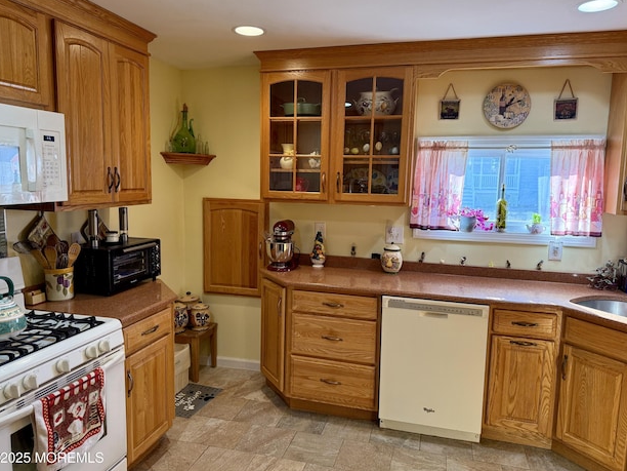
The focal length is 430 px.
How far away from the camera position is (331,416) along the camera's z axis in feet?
9.52

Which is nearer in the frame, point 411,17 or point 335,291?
point 411,17

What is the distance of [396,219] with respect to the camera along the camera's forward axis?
3.16m

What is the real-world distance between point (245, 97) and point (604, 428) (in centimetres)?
313

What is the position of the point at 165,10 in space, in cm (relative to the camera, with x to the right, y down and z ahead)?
(-77, -117, 224)

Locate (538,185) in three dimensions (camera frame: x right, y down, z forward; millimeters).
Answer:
(1528, -341, 2912)

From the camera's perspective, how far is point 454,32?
2.49 m

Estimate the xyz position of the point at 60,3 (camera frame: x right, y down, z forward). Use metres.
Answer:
(-1.19, -1.09, 2.03)

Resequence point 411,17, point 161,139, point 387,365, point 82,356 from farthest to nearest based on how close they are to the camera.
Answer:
point 161,139, point 387,365, point 411,17, point 82,356

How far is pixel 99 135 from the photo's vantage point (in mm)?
2288

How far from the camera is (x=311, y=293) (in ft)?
9.12

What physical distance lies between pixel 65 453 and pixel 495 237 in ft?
8.87

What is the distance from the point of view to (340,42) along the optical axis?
108 inches

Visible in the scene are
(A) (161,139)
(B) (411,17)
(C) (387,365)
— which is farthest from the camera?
(A) (161,139)

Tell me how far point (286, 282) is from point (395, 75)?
1.52m

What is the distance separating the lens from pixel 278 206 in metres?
3.38

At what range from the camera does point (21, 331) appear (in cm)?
176

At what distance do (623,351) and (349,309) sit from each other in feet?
4.79

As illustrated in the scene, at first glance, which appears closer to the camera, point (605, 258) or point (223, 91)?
point (605, 258)

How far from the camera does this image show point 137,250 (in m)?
2.54

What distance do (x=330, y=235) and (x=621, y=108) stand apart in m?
2.01

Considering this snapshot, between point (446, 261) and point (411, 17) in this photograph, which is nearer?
point (411, 17)

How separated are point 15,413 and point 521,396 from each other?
2491mm
